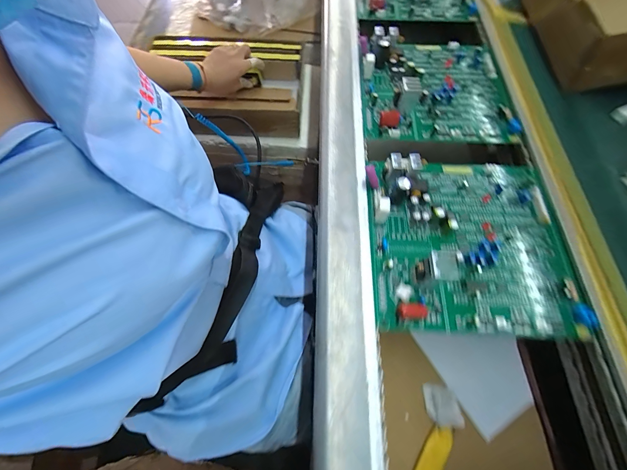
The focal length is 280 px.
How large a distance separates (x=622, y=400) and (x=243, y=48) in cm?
75.4

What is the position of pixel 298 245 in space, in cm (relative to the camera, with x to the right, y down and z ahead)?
(-2.3, 1.5, 42.1)

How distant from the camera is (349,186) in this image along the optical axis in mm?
288

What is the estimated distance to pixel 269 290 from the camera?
0.352 meters

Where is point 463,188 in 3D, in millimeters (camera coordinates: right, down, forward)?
(161, -50, 303)

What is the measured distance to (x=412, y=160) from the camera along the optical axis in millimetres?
281

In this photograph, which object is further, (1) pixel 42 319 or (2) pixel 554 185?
(2) pixel 554 185

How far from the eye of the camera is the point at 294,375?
0.343 m

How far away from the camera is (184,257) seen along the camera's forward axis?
0.219 m

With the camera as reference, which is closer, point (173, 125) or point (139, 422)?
point (173, 125)

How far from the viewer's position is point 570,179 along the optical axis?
296mm

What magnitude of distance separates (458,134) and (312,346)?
1.035 feet

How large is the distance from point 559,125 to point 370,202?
24.7 cm

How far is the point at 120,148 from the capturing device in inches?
6.99

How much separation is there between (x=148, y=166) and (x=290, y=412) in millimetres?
305

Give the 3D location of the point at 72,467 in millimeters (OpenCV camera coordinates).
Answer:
(-601, 579, 704)

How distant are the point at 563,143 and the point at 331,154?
25.9cm

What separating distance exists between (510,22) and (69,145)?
56.9cm

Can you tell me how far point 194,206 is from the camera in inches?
9.01

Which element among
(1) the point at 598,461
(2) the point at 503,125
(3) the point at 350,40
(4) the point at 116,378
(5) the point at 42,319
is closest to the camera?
(5) the point at 42,319

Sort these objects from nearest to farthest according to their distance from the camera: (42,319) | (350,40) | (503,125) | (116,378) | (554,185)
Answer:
(42,319), (116,378), (554,185), (503,125), (350,40)

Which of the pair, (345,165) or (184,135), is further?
(345,165)

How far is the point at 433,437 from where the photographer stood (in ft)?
0.938
